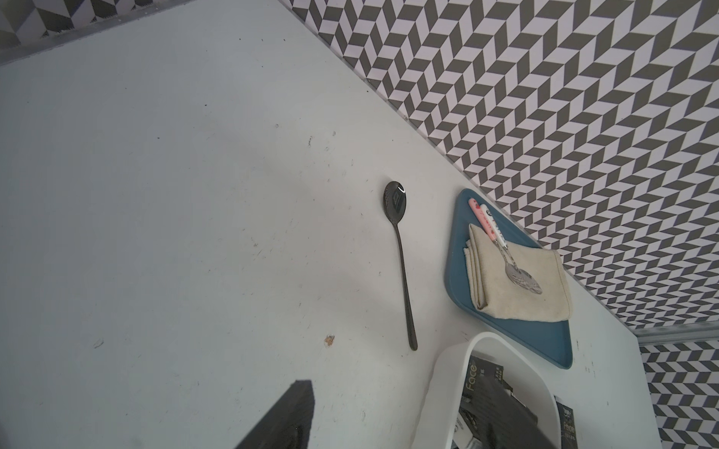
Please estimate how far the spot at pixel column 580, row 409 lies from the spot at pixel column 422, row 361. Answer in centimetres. Best guess: 36.6 cm.
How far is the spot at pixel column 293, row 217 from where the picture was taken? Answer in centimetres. It's 29.9 cm away.
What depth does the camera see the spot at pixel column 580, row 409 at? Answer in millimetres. Close to 413 mm.
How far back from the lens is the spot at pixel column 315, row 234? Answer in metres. Close to 0.303 m.
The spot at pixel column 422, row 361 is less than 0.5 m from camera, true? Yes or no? yes
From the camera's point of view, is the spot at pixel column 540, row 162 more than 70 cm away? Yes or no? no
